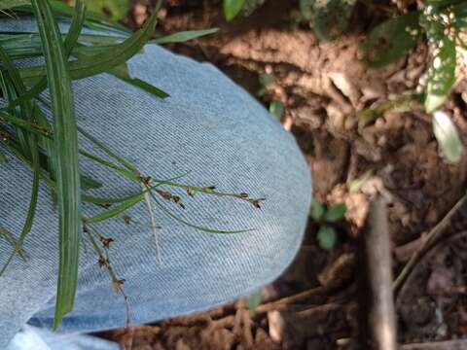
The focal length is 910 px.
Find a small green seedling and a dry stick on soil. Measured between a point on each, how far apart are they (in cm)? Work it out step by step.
Small green seedling: at (327, 223), depth ≈ 89.6 cm
Dry stick on soil: at (297, 297), depth ≈ 90.3 cm
Gap across the image ≈ 8.0 cm
Depth gap = 90.3 − 89.6 = 0.7 cm
Distance = √(gap across the image² + depth gap²) = √(8.0² + 0.7²) = 8.0 cm
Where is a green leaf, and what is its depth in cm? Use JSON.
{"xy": [101, 56], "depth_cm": 54.2}
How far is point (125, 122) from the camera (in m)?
0.644
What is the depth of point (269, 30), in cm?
89.7
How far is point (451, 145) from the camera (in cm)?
86.9
